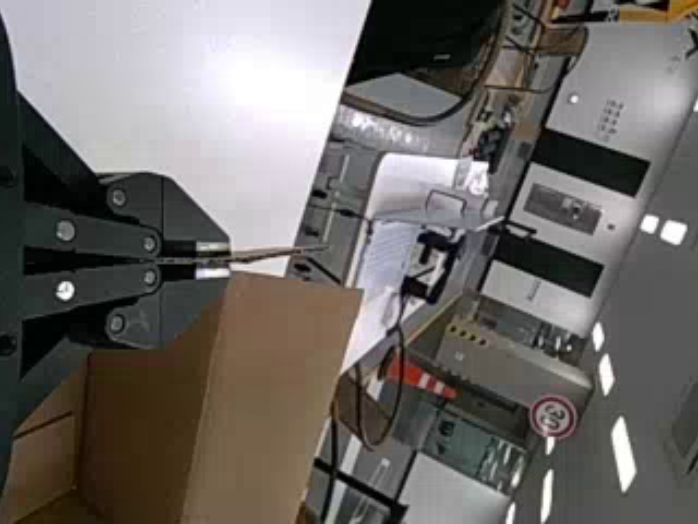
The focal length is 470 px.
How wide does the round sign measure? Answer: I'd say 0.45 metres.
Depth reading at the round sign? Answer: 4.75 metres, roughly.
